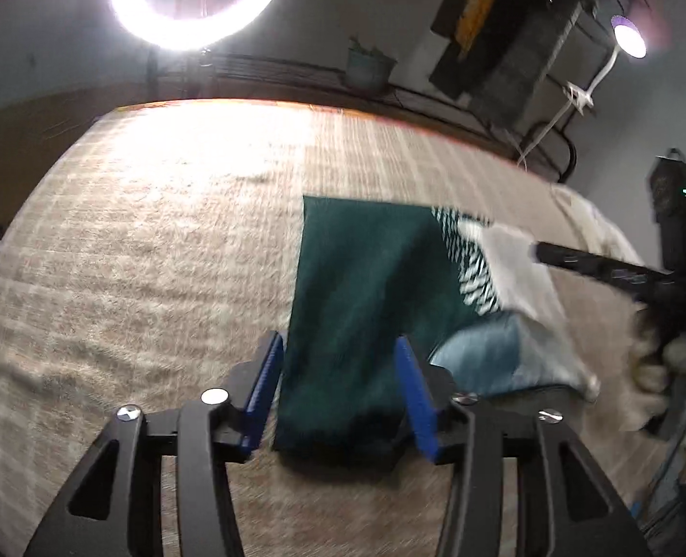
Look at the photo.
<question>What's the depth to pixel x=481, y=442, in millimeters?</question>
<answer>That's 58 millimetres.</answer>
<question>From where this photo was taken, how far away is pixel x=197, y=150, in millimeters?</question>
<answer>I'd estimate 289 millimetres.</answer>
<question>depth check: pixel x=315, y=378 vs pixel x=240, y=487, which is farther</question>
<answer>Pixel x=315, y=378 is deeper.</answer>
<question>What distance separates pixel x=552, y=361 from the camera, in millimeters?</question>
<answer>Looks like 213 millimetres.</answer>
<question>Which of pixel x=452, y=261 and pixel x=287, y=318 is the camera farther from?</question>
<answer>Pixel x=452, y=261 is further away.</answer>
<question>Distance, pixel x=197, y=150 to pixel x=240, y=487, in millimeters?</question>
<answer>~328 millimetres</answer>
